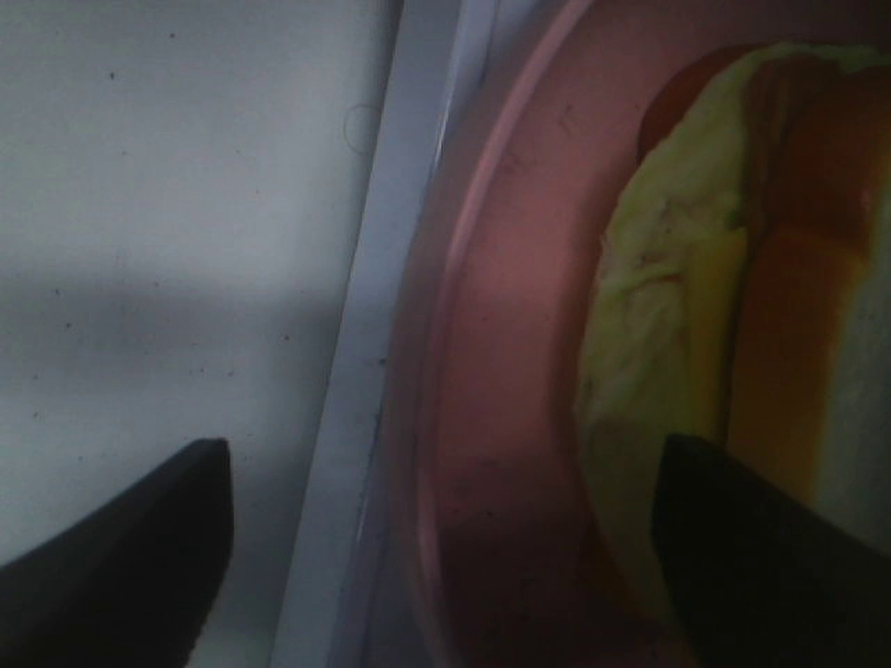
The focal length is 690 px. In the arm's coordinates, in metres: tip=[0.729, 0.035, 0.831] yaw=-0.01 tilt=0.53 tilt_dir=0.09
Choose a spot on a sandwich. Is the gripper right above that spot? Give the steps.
Sandwich: at (655, 319)
Going straight down, the gripper lands at: (281, 335)
Gap right in the image ~ 0.058 m
Gap up in the image ~ 0.018 m
Image right, in the arm's axes = (cos(yaw), sin(yaw)) = (cos(-0.01), sin(-0.01)) = (1.000, -0.010)
Image up, in the arm's axes = (-sin(yaw), cos(yaw)) = (0.010, 1.000)
Move = gap right * image right + gap up * image up = 0.058 * (1.000, -0.010) + 0.018 * (0.010, 1.000) = (0.058, 0.017) m
Goal = tip + move = (0.729, 0.035) + (0.058, 0.017) = (0.787, 0.052) m
Length of the move = sqrt(0.058**2 + 0.017**2) = 0.060 m
Lined up (within 0.02 m)? 0.060 >= 0.02, so no
